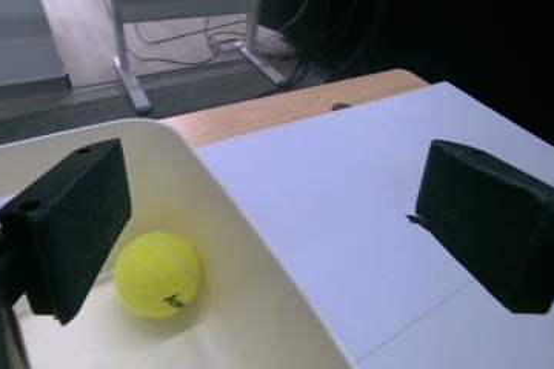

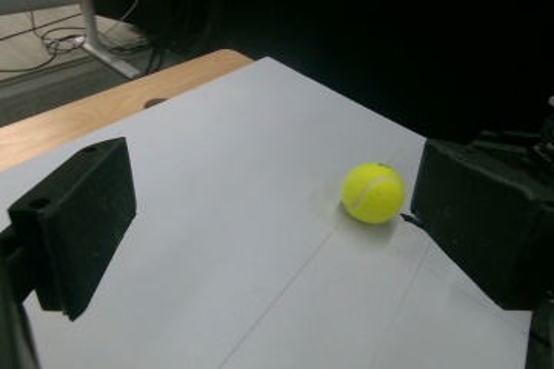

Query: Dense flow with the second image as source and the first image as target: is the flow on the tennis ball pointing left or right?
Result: Left.
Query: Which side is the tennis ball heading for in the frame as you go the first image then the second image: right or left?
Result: Right.
